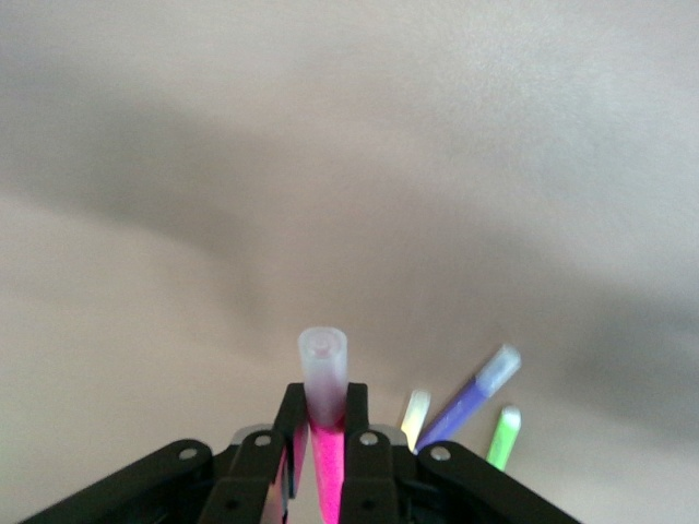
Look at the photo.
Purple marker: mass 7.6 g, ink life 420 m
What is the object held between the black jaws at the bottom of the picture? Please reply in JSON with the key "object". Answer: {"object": "marker"}
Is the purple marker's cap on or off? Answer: Cap on
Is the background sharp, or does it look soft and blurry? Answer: Soft and blurry
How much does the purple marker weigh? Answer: The purple marker weighs 7.6 g.
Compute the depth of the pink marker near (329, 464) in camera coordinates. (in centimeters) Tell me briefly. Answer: Along the camera's viewing axis, the pink marker near (329, 464) is 16.0 cm out.
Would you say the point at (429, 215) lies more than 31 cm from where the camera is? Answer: No
